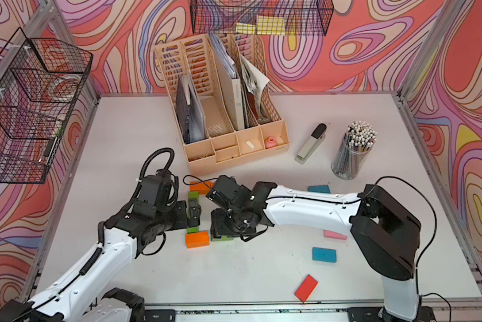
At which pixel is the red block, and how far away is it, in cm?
(307, 285), 80.5 cm
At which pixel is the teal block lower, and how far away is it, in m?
(328, 256), 0.851 m
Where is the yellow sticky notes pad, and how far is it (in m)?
(272, 25), 0.841 m
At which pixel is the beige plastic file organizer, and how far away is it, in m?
(226, 109), 1.058 m
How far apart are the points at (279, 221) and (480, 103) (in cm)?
68.7
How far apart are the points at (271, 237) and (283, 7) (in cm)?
69.2
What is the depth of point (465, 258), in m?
0.871
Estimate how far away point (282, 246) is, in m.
0.881
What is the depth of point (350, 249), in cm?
87.2
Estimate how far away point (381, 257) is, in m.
0.477
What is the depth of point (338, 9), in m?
1.025
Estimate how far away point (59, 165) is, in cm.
103.0
